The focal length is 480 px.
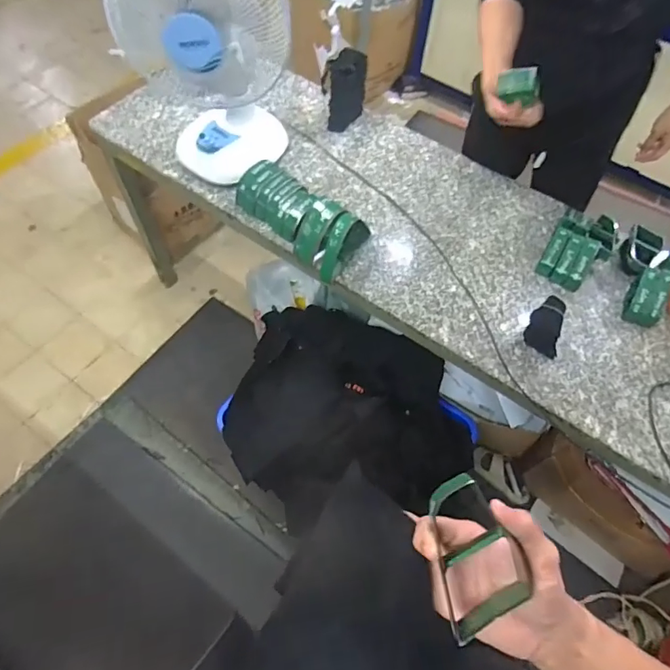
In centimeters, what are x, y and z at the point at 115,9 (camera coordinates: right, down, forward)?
(-41.1, -61.1, 90.9)

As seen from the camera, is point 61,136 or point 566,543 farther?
point 61,136

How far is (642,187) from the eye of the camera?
228.4 centimetres

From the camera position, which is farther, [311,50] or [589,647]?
[311,50]

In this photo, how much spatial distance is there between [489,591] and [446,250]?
2.988 ft

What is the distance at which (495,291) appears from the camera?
112.0 centimetres

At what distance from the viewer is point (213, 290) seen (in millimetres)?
2017

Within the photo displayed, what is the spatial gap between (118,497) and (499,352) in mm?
1267

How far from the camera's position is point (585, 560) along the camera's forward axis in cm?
151.6

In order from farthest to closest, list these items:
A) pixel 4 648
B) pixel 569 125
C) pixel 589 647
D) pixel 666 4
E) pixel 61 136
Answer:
pixel 61 136 > pixel 4 648 > pixel 569 125 > pixel 666 4 > pixel 589 647

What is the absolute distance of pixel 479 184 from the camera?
130.6 cm

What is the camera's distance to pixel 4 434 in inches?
65.70

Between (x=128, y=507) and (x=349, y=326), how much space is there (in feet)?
3.119

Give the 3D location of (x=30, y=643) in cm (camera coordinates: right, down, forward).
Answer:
(-88.4, 89.5, 140.6)

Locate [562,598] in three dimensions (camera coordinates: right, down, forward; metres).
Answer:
(0.165, 0.192, 0.352)

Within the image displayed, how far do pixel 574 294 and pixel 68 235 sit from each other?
6.697ft

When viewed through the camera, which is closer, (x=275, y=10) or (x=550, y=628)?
(x=550, y=628)

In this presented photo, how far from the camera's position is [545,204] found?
1279mm

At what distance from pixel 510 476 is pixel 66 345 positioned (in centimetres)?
166.9

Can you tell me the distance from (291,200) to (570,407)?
0.767 metres

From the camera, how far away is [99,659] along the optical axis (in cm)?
146.4

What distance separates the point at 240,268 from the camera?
6.758 feet

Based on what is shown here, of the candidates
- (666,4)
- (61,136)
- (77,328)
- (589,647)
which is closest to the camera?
(589,647)
